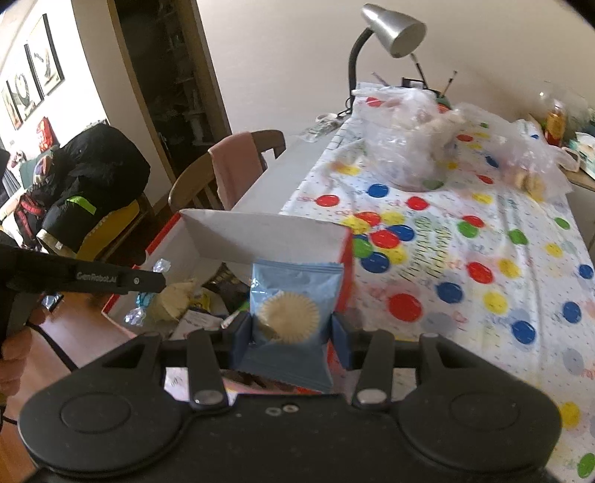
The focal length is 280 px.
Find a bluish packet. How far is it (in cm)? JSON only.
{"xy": [288, 353], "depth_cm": 13.3}
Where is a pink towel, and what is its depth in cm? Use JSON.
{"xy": [236, 161], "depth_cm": 80.7}
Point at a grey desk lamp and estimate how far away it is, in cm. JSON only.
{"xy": [399, 32], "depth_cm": 46.0}
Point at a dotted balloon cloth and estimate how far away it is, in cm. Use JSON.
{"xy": [478, 263], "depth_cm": 37.5}
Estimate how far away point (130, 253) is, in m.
1.73
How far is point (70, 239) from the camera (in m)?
1.23
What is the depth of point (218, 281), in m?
0.40
